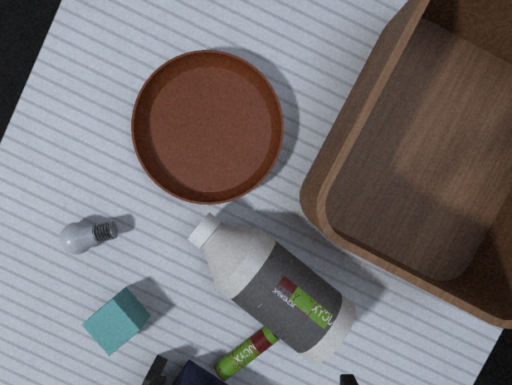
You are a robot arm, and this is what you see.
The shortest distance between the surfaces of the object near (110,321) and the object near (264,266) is 0.076 m.
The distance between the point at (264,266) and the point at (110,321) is 0.146 m.
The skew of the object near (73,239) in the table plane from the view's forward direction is 79 deg.
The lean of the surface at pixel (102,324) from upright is 90 deg.
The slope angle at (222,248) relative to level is 33 deg.
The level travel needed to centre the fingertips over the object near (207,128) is 0.129 m.
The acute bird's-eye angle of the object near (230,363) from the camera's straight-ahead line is 54 deg.
